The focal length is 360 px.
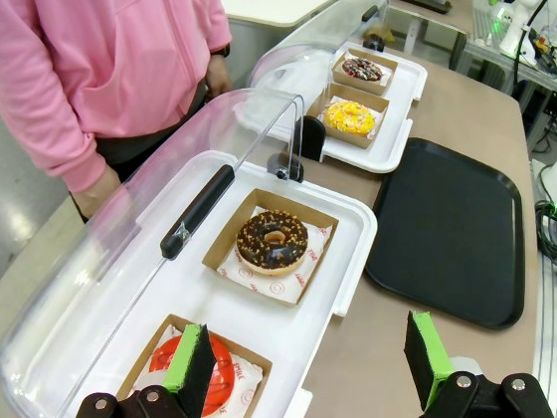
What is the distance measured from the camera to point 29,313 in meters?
0.233

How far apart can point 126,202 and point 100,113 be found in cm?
25.9

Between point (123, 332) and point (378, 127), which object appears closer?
point (123, 332)

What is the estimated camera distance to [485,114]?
2.505 ft

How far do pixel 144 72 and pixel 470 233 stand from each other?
1.874 ft

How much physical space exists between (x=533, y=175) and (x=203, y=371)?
1.058m

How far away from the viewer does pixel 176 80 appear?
546 mm

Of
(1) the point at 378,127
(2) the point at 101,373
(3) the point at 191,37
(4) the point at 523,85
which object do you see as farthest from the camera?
(4) the point at 523,85

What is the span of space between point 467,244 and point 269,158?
33.8 cm

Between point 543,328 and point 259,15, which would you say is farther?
point 259,15

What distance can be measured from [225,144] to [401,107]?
1.696ft

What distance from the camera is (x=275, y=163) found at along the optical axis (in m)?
0.527

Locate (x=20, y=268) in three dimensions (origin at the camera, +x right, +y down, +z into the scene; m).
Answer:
(-1.133, 0.249, 1.283)

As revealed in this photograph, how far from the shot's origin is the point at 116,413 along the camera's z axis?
84 mm

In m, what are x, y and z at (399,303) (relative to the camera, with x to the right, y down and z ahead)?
(0.158, 0.123, 0.444)

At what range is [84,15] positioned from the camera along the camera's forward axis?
0.383m

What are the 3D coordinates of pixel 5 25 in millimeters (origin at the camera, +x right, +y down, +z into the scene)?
(-329, -223, 302)

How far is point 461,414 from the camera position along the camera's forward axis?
73 millimetres

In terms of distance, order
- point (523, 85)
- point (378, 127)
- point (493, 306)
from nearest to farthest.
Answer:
point (493, 306) < point (378, 127) < point (523, 85)

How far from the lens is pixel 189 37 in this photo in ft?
1.763

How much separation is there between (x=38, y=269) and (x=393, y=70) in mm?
1514

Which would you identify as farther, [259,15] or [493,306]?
[259,15]

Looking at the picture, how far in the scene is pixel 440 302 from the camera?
446 millimetres
